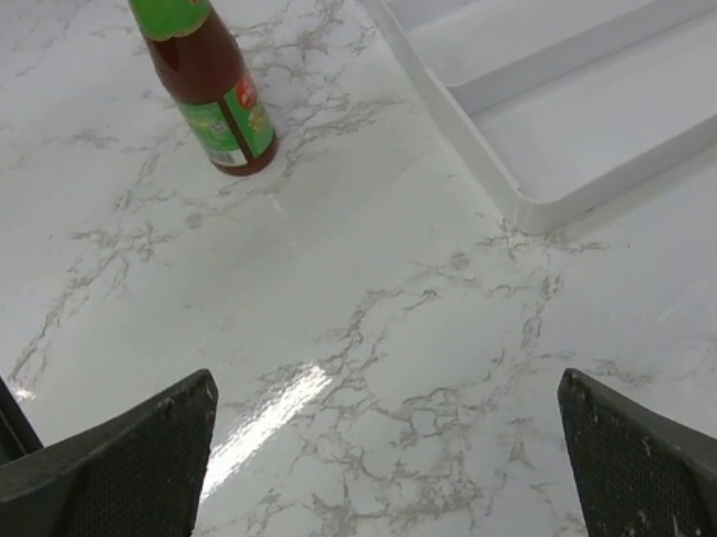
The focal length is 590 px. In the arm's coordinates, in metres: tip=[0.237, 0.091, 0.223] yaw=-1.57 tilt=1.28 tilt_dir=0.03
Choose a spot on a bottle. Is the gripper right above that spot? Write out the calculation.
Bottle: pixel (200, 62)
Where the gripper would land: (421, 485)
Error right in the image ≈ -0.118 m
Error up in the image ≈ 0.225 m
Image right, in the arm's axes = (cos(yaw), sin(yaw)) = (cos(-1.57), sin(-1.57)) = (0.001, -1.000)
Image up, in the arm's axes = (-sin(yaw), cos(yaw)) = (1.000, 0.001)
Move = error right × image right + error up × image up = -0.118 × (0.001, -1.000) + 0.225 × (1.000, 0.001) = (0.225, 0.118) m
New position = tip + move = (0.237, 0.091) + (0.225, 0.118) = (0.462, 0.209) m
Distance to move = √(0.225² + 0.118²) = 0.254 m
Lined up (within 0.02 m)? 0.254 ≥ 0.02, so no
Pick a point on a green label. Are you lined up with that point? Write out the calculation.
Green label: pixel (172, 8)
Where the gripper would land: (421, 485)
Error right in the image ≈ -0.119 m
Error up in the image ≈ 0.227 m
Image right, in the arm's axes = (cos(yaw), sin(yaw)) = (cos(-1.57), sin(-1.57)) = (0.001, -1.000)
Image up, in the arm's axes = (-sin(yaw), cos(yaw)) = (1.000, 0.001)
Move = error right × image right + error up × image up = -0.119 × (0.001, -1.000) + 0.227 × (1.000, 0.001) = (0.227, 0.119) m
New position = tip + move = (0.237, 0.091) + (0.227, 0.119) = (0.464, 0.210) m
Distance to move = √(0.227² + 0.119²) = 0.256 m
Lined up (within 0.02 m)? 0.256 ≥ 0.02, so no
